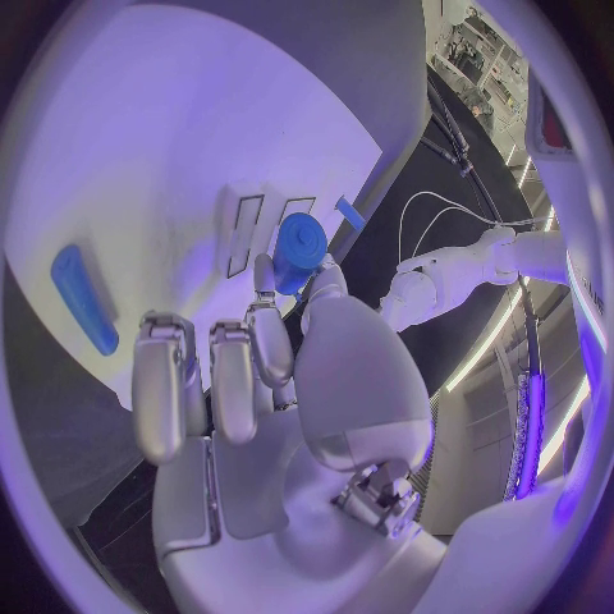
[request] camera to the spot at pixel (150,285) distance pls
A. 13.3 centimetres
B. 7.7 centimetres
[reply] B. 7.7 centimetres
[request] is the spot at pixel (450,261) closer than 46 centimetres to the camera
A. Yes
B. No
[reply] A. Yes
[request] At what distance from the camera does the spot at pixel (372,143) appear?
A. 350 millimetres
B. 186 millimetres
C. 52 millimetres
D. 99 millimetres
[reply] B. 186 millimetres
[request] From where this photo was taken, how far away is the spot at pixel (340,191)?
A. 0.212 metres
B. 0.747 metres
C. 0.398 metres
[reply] A. 0.212 metres
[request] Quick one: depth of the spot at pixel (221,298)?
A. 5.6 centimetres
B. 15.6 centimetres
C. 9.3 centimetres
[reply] B. 15.6 centimetres
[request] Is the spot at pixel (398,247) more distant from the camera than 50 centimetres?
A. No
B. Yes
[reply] B. Yes
